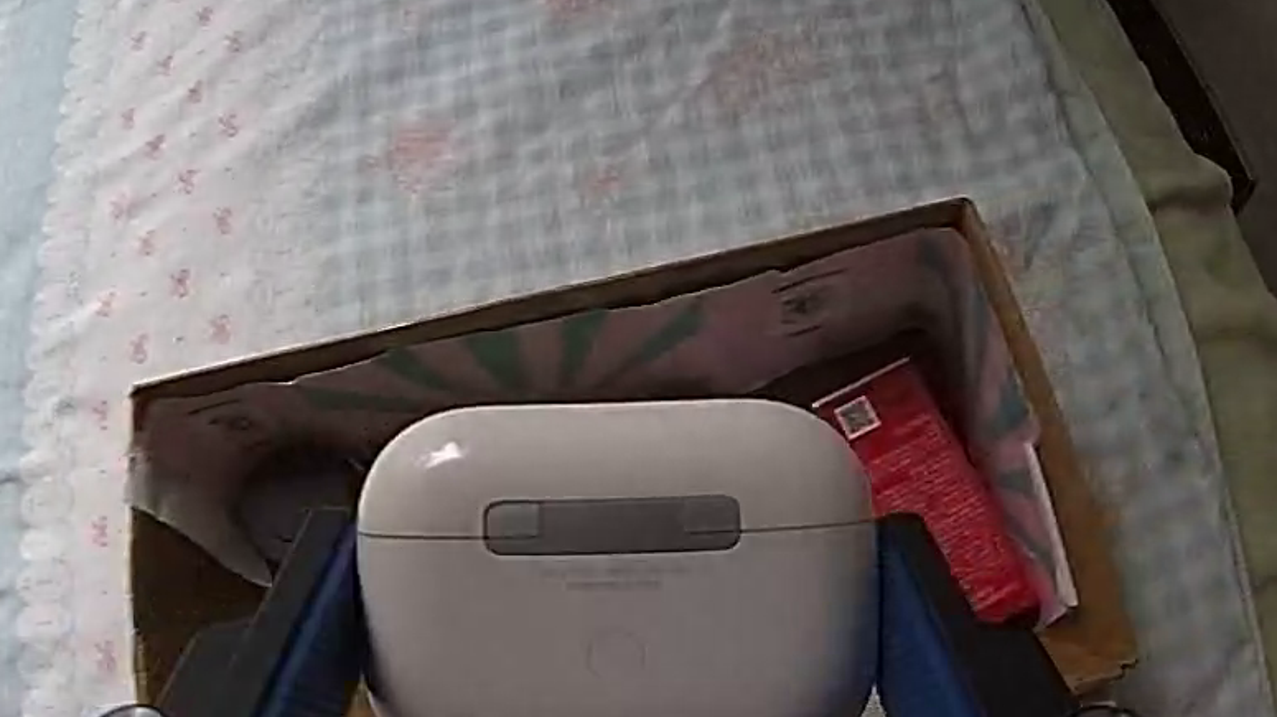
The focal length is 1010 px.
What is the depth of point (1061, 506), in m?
0.285
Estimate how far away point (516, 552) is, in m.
0.102
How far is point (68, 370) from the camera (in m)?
0.478
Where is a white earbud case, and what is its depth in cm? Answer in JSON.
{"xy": [594, 590], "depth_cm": 10.1}
